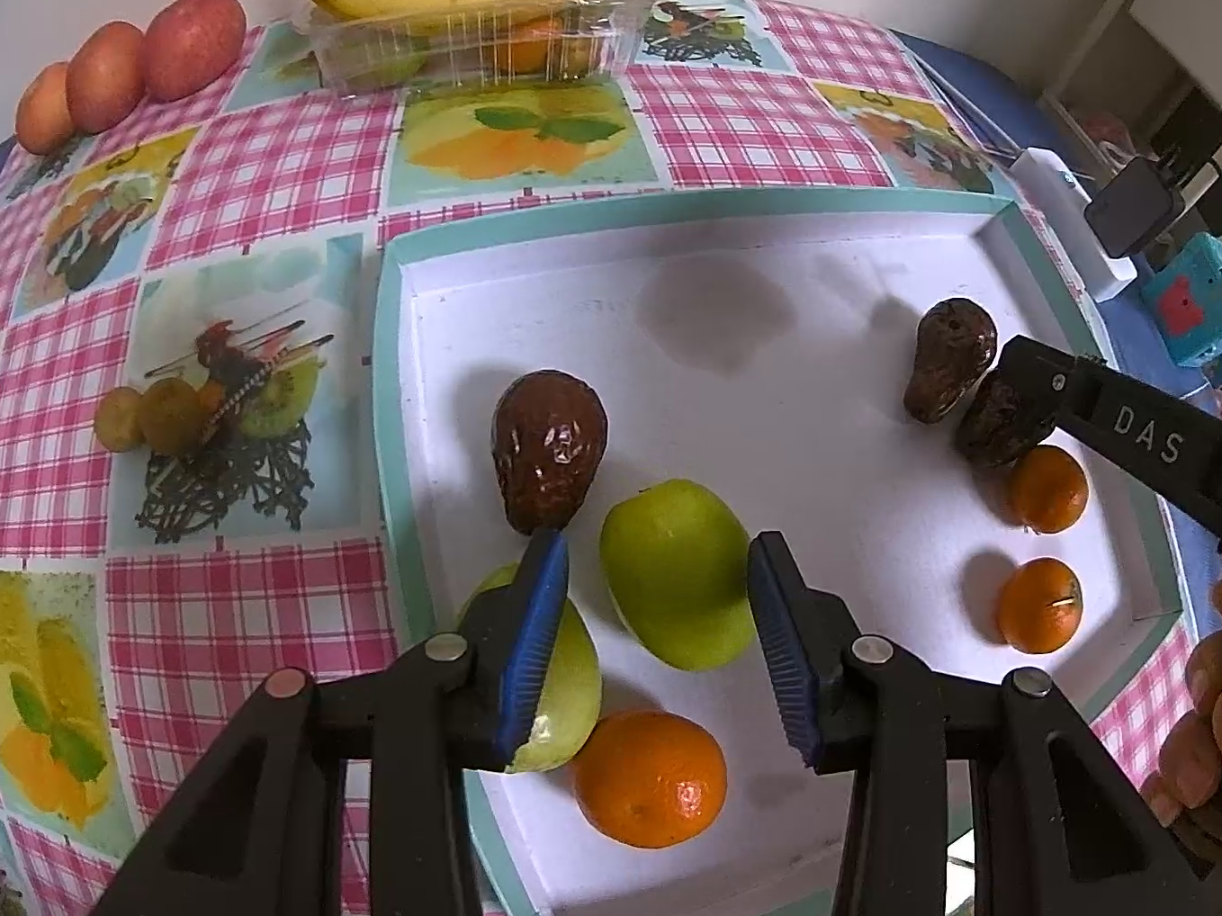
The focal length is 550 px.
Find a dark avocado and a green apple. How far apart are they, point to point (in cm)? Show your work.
Dark avocado: pixel (550, 449), depth ≈ 13.9 cm
Green apple: pixel (676, 572), depth ≈ 10.9 cm
Difference in the image plane ≈ 3.8 cm
Depth difference = 13.9 - 10.9 = 3.0 cm
Total distance = √(difference in the image plane² + depth difference²) = √(3.8² + 3.0²) = 4.8 cm
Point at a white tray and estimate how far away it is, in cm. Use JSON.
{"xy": [822, 251], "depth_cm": 22.5}
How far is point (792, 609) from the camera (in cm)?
8.1
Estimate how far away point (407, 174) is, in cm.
20.7
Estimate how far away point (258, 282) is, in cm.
17.7
